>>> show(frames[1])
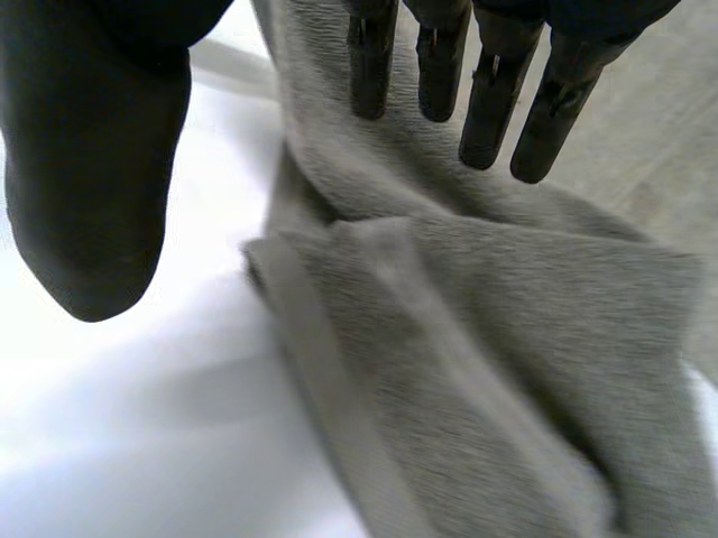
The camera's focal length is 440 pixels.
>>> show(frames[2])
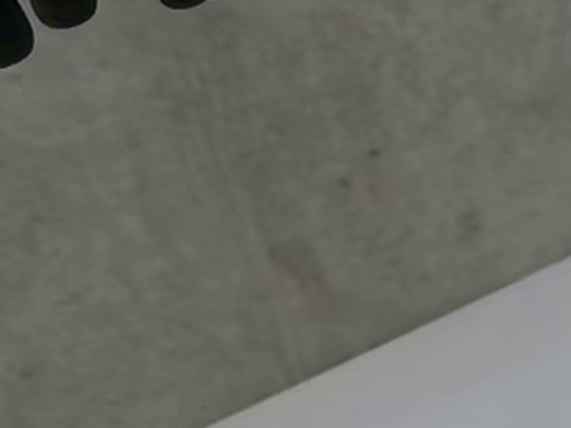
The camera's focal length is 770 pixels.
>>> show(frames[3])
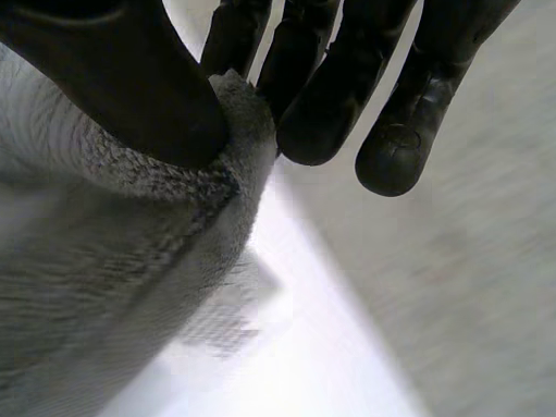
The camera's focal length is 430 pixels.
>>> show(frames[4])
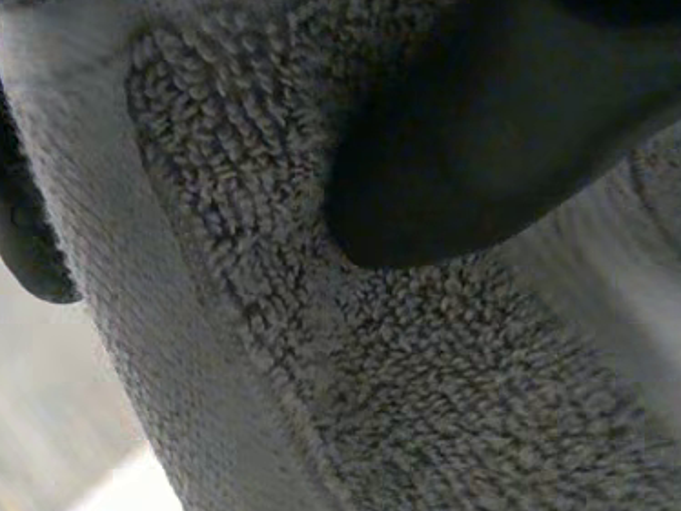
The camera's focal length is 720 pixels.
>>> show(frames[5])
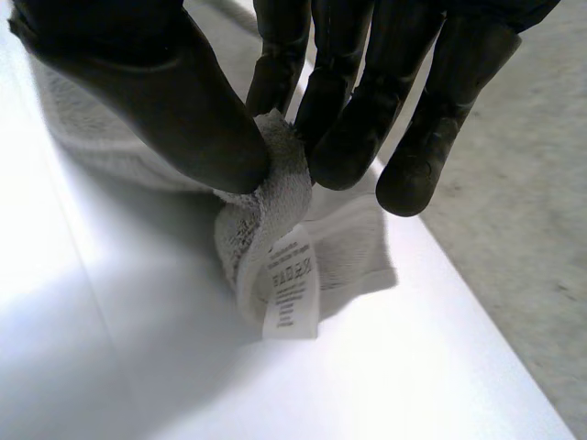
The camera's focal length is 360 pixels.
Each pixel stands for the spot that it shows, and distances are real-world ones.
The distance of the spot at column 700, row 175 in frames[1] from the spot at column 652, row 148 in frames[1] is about 6.4 cm.
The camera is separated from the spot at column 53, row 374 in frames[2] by 60.2 cm.
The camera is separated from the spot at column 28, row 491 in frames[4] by 54.3 cm.
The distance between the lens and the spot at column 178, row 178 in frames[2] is 64.0 cm.
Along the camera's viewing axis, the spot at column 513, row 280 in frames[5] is 54.6 cm out.
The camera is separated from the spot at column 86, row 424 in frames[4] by 55.4 cm.
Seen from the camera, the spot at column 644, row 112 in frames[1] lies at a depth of 56.3 cm.
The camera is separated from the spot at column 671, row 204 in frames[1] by 54.6 cm.
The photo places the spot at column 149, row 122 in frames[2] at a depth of 63.2 cm.
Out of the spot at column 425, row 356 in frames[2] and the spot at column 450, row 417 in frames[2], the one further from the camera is the spot at column 425, row 356 in frames[2].
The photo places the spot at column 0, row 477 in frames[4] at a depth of 53.3 cm.
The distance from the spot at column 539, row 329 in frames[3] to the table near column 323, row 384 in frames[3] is 26.4 cm.
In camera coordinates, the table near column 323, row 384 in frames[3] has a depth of 51.2 cm.
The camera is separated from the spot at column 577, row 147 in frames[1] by 62.2 cm.
